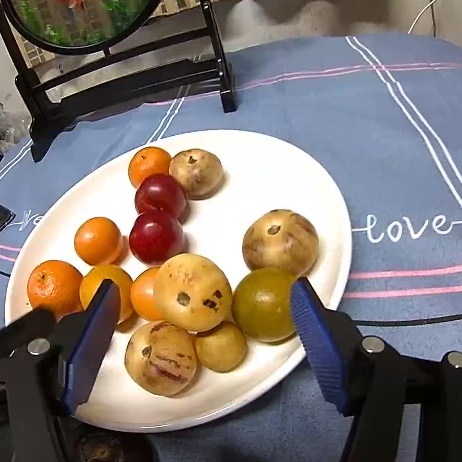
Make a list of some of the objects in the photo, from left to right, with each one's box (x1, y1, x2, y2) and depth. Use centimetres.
white oval plate: [5, 130, 352, 432]; 25.0 cm
orange tangerine: [27, 260, 83, 319]; 18.5 cm
orange tangerine: [74, 217, 124, 266]; 21.6 cm
orange tangerine: [79, 264, 133, 323]; 17.8 cm
orange tangerine: [128, 146, 171, 189]; 26.8 cm
orange tangerine: [131, 267, 164, 322]; 16.7 cm

